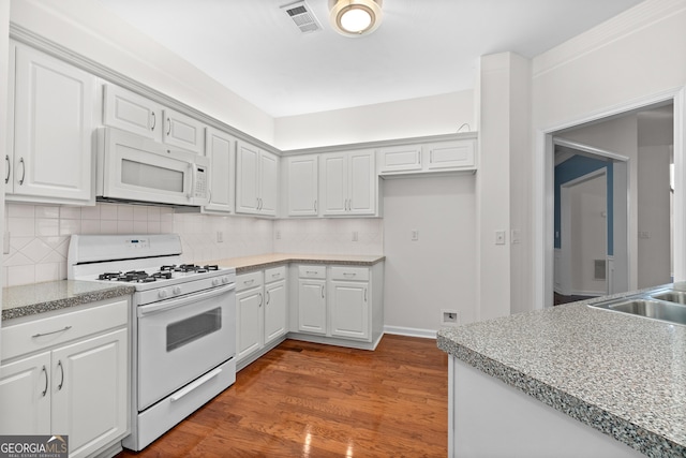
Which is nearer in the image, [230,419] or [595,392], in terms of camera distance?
[595,392]

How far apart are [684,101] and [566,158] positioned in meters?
3.52

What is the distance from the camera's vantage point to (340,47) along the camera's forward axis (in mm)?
2699

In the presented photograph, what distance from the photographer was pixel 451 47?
8.87ft

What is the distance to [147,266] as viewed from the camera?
243 centimetres

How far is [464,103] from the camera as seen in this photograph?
3504mm

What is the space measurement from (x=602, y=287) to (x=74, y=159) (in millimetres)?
7116

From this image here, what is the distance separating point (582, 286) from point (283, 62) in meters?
5.99

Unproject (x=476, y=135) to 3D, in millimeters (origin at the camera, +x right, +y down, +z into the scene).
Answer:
(1303, -911, 3107)

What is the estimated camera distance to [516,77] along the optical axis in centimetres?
282

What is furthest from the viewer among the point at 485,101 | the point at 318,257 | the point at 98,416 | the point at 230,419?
the point at 318,257

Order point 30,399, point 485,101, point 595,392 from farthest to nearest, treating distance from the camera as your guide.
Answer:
1. point 485,101
2. point 30,399
3. point 595,392

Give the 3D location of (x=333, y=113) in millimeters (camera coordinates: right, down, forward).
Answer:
(-116, -1478, 4062)

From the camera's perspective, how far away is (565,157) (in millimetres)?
5109

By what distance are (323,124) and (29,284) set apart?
10.6 ft

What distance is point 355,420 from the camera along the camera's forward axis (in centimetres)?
206

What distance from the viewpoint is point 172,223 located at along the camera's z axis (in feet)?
8.95

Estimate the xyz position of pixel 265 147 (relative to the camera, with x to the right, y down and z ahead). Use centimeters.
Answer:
(-87, -91, 355)

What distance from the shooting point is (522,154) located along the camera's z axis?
2863 mm

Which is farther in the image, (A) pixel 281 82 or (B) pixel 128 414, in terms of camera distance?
(A) pixel 281 82

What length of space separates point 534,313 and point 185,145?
258 centimetres

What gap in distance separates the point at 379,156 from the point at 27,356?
3.09 meters
